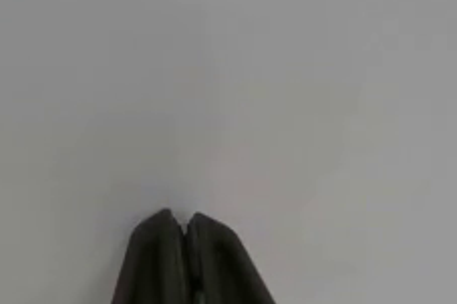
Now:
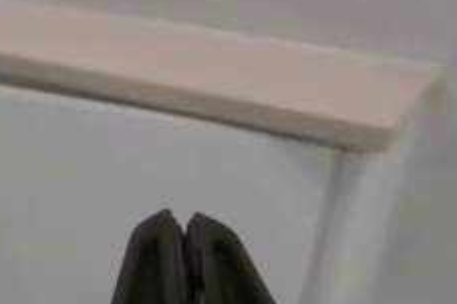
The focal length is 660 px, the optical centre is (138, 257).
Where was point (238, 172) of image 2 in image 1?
out of view
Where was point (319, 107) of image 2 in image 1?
out of view
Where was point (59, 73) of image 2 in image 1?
out of view
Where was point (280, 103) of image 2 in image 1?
out of view
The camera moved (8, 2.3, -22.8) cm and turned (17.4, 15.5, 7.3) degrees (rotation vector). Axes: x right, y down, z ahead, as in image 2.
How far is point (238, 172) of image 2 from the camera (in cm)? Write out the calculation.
Same point in image 1: out of view, so can't triangulate
Depth ~ 50.0 cm
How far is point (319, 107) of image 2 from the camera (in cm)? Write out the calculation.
Same point in image 1: out of view, so can't triangulate
Depth ~ 48.2 cm
